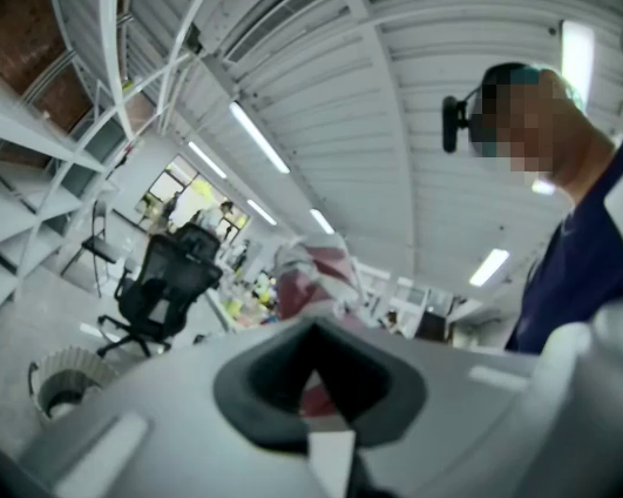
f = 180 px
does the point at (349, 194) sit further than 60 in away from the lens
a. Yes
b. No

a

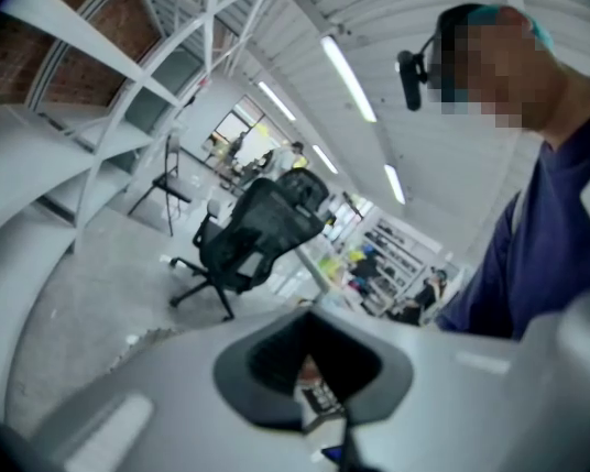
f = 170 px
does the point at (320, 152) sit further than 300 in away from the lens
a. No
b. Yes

a

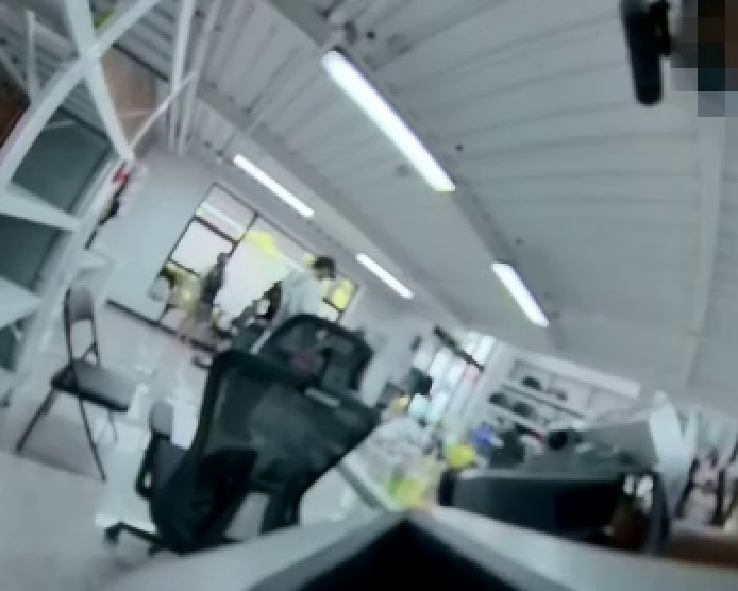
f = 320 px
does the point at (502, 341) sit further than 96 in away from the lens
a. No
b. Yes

b

